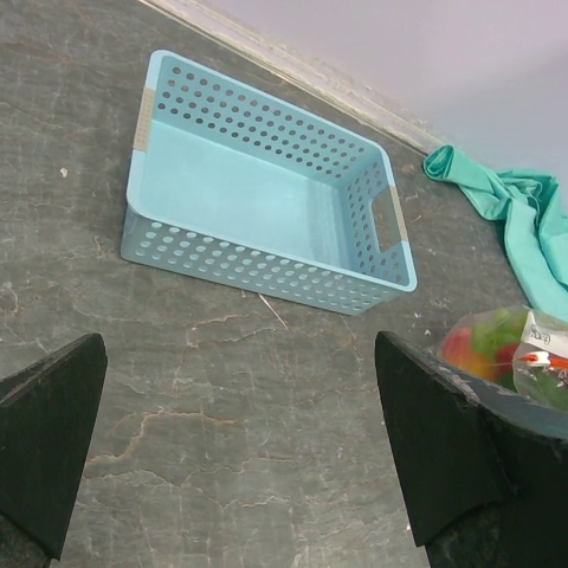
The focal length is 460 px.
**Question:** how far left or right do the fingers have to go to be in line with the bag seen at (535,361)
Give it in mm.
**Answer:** 241 mm to the right

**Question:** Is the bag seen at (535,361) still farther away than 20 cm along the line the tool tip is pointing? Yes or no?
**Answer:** no

